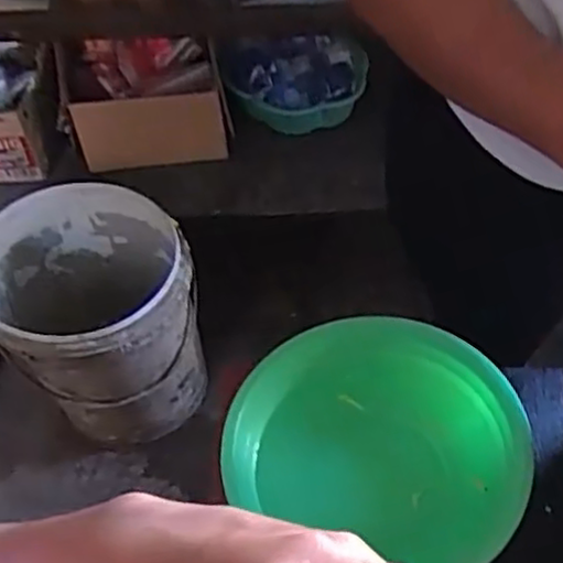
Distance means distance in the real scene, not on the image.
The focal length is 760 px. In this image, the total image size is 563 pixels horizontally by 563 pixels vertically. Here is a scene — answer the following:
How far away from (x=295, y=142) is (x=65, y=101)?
1.218ft

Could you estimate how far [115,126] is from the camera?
1347 millimetres

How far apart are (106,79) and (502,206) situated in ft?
2.270

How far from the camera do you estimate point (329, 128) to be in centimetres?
143.3

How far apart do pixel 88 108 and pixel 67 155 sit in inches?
4.64

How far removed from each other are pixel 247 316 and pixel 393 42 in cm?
94.9

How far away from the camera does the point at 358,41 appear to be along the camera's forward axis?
1419 mm

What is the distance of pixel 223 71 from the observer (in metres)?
1.369

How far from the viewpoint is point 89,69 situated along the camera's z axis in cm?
143.4

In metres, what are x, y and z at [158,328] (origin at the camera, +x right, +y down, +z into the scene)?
(-0.177, 0.077, 1.185)

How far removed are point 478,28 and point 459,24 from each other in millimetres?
13

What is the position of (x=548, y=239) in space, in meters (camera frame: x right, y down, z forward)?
(0.449, -0.071, 1.240)

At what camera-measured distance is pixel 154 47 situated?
1446 mm

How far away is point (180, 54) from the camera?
1.451m

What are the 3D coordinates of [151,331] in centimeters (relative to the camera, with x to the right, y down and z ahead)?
(-18.6, 8.0, 117.9)

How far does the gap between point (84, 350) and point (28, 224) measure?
0.892 ft

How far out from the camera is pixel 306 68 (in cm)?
141.6

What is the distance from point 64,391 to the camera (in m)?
1.260
